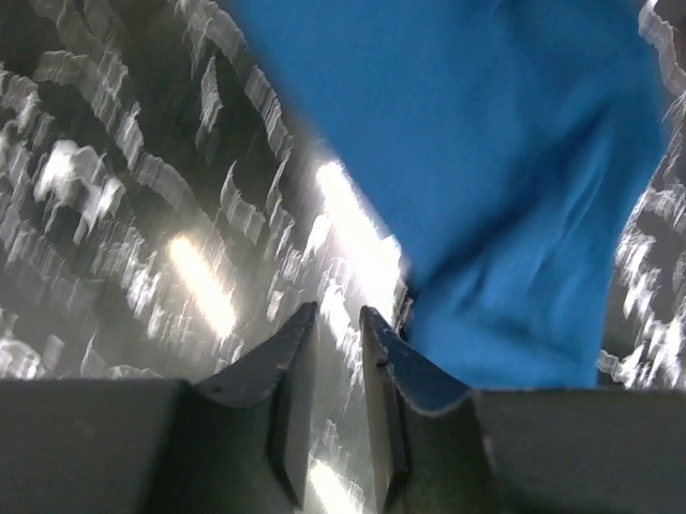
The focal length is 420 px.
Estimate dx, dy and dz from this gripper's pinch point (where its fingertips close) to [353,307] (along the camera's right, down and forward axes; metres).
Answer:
(0.008, 0.013, 0.134)

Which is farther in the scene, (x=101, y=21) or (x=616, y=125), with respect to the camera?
(x=616, y=125)

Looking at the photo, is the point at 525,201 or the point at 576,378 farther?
the point at 576,378

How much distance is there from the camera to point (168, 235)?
25.4 centimetres

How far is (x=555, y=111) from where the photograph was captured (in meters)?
0.247

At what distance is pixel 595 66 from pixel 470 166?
0.088m

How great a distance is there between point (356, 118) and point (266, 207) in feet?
0.248

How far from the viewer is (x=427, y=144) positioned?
0.821ft

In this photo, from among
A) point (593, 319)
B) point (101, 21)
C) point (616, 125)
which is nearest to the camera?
point (101, 21)

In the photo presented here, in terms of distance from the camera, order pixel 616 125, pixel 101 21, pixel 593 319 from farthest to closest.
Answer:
pixel 593 319 > pixel 616 125 > pixel 101 21

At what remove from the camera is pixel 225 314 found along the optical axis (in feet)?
0.897

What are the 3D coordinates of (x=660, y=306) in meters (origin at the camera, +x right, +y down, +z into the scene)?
(0.242, 0.035, 0.317)

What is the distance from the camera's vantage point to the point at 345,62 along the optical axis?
0.229m

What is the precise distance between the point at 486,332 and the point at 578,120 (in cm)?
13.9

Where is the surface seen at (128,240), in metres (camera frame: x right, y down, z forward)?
(-0.131, -0.012, 0.252)

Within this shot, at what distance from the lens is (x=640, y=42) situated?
0.235 meters

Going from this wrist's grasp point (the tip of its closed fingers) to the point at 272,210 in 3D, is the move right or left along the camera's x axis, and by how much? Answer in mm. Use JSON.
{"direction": "left", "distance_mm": 42}

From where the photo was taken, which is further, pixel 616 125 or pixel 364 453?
pixel 364 453

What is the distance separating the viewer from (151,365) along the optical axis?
0.907 feet

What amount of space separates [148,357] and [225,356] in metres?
0.050

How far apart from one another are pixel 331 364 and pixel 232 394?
0.754 ft

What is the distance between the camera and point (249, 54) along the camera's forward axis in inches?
9.15

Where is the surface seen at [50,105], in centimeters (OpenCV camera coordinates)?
(-16.1, -8.5, 22.6)

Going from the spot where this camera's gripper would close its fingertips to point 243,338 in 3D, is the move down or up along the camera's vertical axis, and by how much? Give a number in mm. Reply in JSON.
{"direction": "down", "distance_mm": 33}

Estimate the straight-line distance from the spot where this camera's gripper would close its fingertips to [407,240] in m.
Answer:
0.131

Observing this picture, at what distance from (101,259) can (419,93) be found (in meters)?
0.215

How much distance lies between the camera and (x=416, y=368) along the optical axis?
8.7cm
